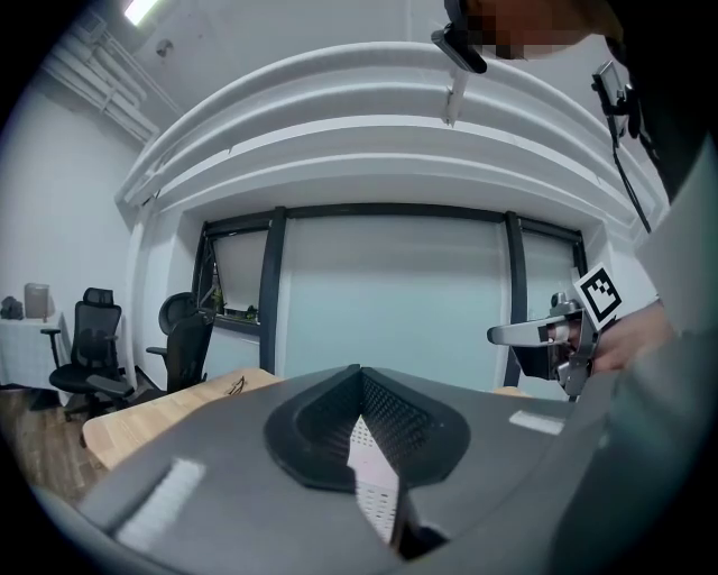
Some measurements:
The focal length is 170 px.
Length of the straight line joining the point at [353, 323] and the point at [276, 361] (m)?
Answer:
0.661 m
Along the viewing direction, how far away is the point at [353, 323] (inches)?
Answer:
43.4 in
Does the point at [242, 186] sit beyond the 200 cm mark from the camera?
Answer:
no
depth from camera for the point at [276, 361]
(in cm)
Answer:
113.3 cm
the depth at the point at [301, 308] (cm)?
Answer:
117.0 cm
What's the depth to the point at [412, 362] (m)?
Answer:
1.021 m
